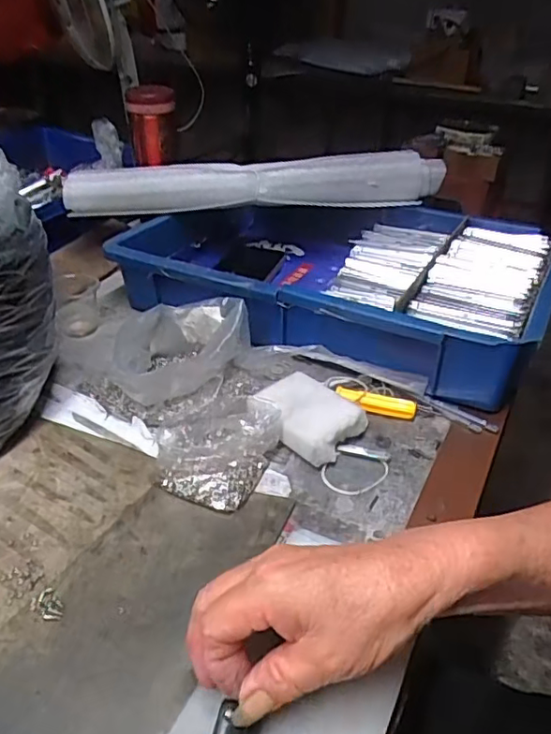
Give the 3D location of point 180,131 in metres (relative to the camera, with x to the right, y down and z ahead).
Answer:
(-0.349, -0.864, 2.142)

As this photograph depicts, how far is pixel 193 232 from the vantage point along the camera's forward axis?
0.707 m

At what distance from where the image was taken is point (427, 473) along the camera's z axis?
1.441ft

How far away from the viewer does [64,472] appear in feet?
1.424

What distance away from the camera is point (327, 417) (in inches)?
17.94

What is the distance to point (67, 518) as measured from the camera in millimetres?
400

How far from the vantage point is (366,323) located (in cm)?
49.0

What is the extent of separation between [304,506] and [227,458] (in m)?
0.067

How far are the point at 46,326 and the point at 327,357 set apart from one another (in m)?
0.234

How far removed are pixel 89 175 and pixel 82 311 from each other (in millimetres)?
149

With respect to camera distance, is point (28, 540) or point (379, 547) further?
point (28, 540)

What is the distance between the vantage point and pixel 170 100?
0.689 m

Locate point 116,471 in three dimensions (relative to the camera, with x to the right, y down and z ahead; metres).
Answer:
(-0.118, 0.078, 0.435)

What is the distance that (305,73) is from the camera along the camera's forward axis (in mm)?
1928

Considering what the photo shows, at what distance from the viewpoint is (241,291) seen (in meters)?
0.533

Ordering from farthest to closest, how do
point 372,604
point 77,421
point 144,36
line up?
point 144,36 > point 77,421 > point 372,604

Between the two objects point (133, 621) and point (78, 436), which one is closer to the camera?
point (133, 621)

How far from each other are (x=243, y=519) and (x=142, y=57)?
1968mm

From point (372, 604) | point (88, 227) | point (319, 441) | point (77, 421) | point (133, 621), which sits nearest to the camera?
point (372, 604)

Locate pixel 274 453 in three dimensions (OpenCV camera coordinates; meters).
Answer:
(-0.001, 0.068, 0.458)

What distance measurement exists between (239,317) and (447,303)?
190 millimetres

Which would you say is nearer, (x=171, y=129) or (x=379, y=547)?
(x=379, y=547)

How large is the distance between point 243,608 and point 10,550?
7.72 inches
